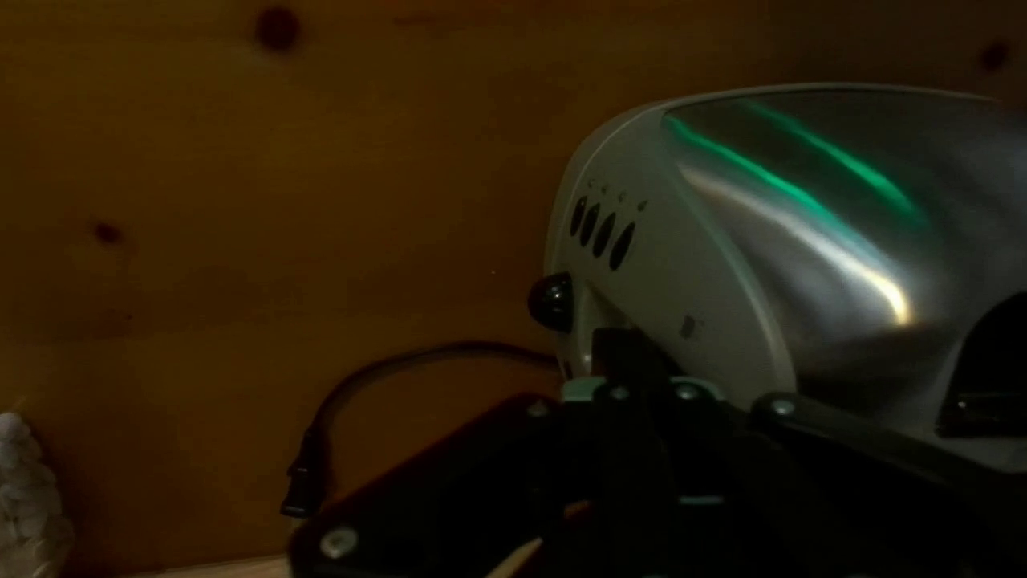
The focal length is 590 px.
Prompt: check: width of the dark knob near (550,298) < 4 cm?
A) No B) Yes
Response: B)

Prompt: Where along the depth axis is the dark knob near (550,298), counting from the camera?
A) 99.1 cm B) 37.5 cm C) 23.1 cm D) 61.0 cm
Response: C)

